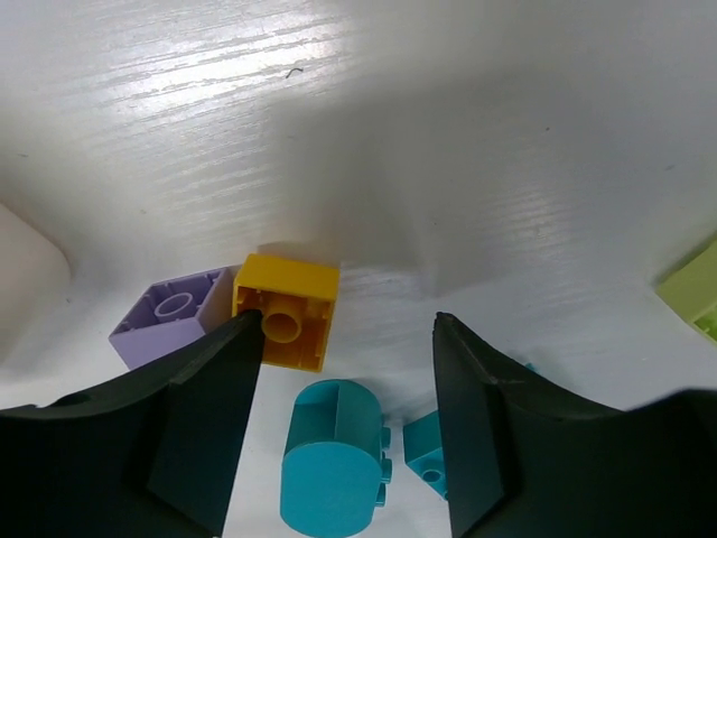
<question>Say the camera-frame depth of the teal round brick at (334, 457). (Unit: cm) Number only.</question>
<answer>16</answer>
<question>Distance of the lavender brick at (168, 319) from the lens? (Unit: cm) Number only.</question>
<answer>14</answer>
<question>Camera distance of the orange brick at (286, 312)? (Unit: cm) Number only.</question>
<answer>14</answer>
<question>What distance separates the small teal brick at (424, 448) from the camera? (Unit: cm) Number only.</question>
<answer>18</answer>
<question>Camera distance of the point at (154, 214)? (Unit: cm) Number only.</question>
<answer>15</answer>
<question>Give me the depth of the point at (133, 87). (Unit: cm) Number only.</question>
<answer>13</answer>
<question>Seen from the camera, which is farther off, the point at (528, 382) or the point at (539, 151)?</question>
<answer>point at (539, 151)</answer>
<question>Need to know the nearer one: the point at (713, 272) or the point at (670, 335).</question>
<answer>point at (713, 272)</answer>
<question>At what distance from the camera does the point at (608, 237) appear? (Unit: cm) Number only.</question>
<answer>15</answer>
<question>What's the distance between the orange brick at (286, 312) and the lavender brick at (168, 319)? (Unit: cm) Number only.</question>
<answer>4</answer>
